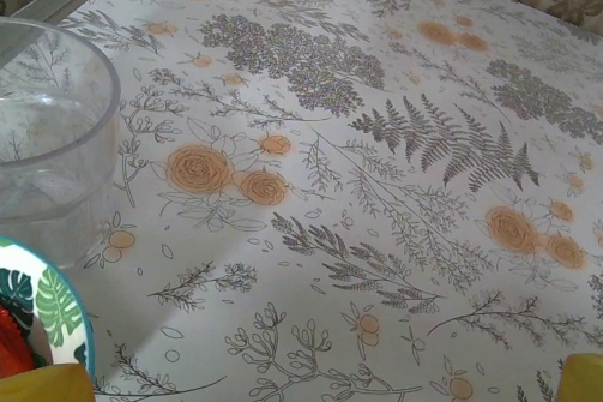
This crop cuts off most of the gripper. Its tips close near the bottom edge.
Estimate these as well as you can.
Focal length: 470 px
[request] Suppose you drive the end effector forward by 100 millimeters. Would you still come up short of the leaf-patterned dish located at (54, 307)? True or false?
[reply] false
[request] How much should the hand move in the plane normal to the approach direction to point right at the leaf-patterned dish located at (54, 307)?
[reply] left by 98 millimeters, then down by 35 millimeters
